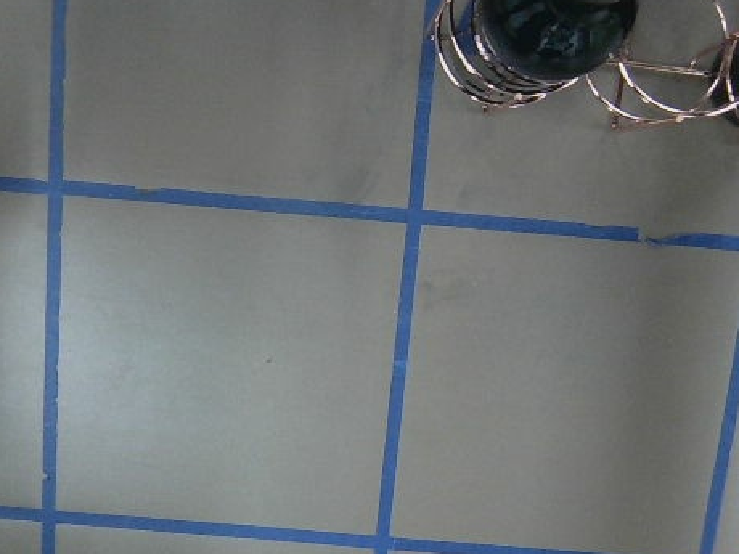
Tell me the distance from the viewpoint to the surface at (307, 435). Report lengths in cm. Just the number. 52.8
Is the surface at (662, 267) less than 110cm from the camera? yep
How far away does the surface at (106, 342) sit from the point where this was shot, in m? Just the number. 0.519
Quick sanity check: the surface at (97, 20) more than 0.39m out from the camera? yep
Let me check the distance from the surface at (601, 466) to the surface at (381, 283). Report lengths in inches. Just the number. 8.2
